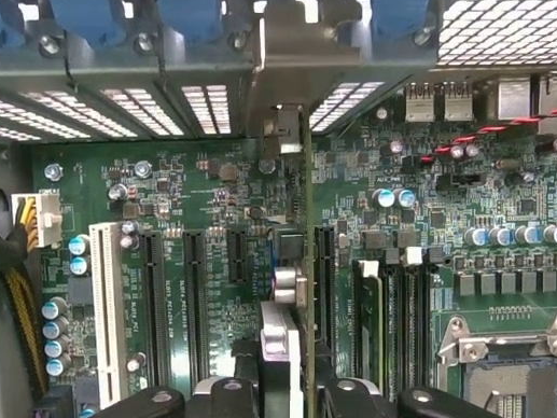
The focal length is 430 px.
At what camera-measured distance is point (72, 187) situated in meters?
0.197

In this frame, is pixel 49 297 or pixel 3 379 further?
pixel 49 297

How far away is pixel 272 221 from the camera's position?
0.674 ft

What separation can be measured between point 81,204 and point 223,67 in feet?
0.437

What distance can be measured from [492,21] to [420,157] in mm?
72

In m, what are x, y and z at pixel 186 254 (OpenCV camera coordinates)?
(-0.043, 0.022, 0.198)

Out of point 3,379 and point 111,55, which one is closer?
point 111,55

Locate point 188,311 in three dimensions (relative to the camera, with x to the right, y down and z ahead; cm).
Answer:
(-4.4, 5.0, 20.2)

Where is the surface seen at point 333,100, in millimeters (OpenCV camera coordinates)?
(17, -33, 133)

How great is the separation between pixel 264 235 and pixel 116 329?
3.20 inches

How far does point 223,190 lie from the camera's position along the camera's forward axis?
8.00 inches

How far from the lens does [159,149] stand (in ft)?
0.658

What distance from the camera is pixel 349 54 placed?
9.7 cm

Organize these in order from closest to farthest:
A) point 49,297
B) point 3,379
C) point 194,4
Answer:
point 194,4
point 3,379
point 49,297

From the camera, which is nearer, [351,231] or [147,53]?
[147,53]

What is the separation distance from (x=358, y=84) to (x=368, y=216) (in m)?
0.105

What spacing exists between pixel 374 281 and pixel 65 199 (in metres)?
0.148

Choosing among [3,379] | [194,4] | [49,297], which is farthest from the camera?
[49,297]

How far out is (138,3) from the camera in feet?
0.291

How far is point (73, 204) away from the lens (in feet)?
0.646

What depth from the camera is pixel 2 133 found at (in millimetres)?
159

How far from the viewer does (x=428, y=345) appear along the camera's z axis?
21.0 cm

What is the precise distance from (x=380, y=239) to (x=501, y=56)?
0.296ft
